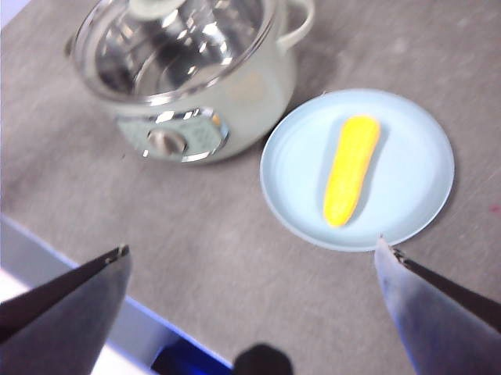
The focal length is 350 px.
Query: The corn less wide than 0.9 inches?
1) No
2) Yes
Result: 1
Query: how far away is the steamer at (196, 70) from the plate at (415, 140)
1) 6 inches
2) 25 inches
3) 3 inches
4) 12 inches
Result: 4
Query: Please, the length of the corn?
1) 20 inches
2) 10 inches
3) 3 inches
4) 5 inches
Result: 4
